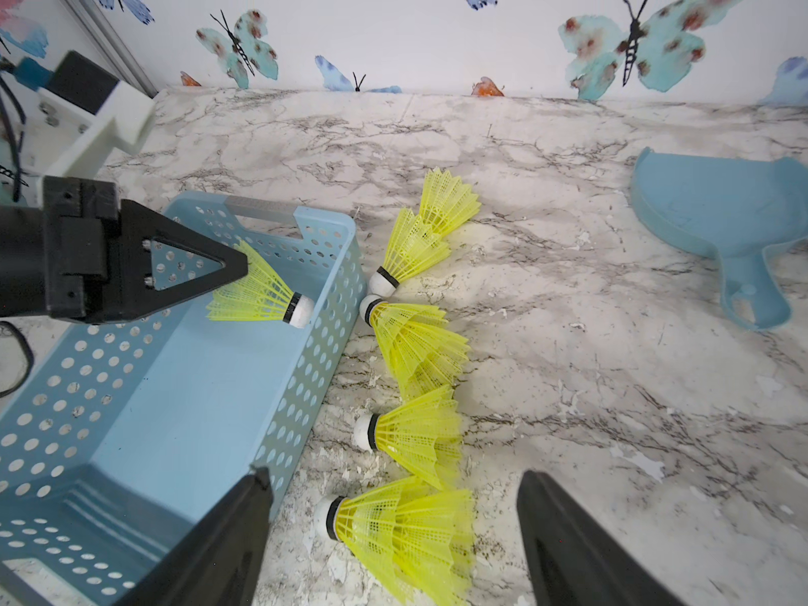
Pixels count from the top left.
To set a sponge in the same half of the image as the blue scoop at (727, 211), should the robot put it in the left or right half? Format: JSON
Answer:
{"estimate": "right"}
Suppose I mirror this picture across its horizontal axis. Would the blue scoop at (727, 211) then appear on the right or left? Format: JSON
Answer:
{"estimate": "right"}
